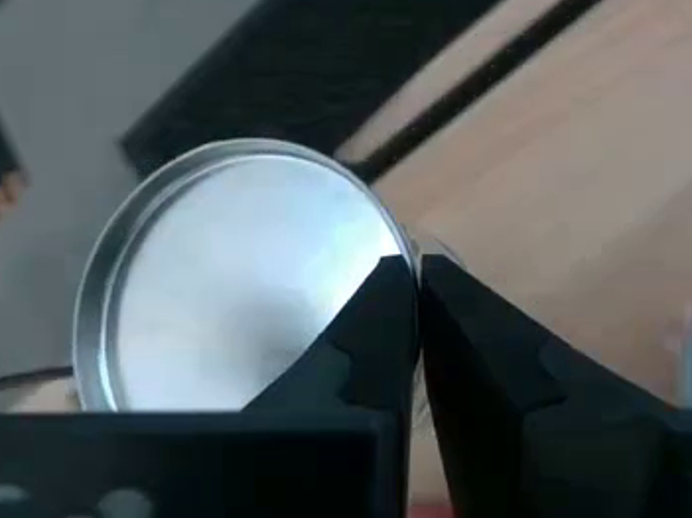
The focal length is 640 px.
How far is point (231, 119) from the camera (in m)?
0.729
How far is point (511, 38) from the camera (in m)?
0.339
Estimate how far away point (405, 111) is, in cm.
36.0
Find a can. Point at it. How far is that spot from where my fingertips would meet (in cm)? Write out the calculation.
Where the fingertips would meet: at (414, 286), depth: about 11.0 cm
Can: at (251, 235), depth: about 12.5 cm
Forward = object depth - fingertip depth = 12.5 - 11.0 = 1.5 cm
Right of the fingertips: about -3.0 cm
Down from the fingertips: about -0.7 cm
Total distance = sqrt(forward^2 + right^2 + down^2) = sqrt(1.5^2 + (-3.0)^2 + (-0.7)^2) = 3.4 cm
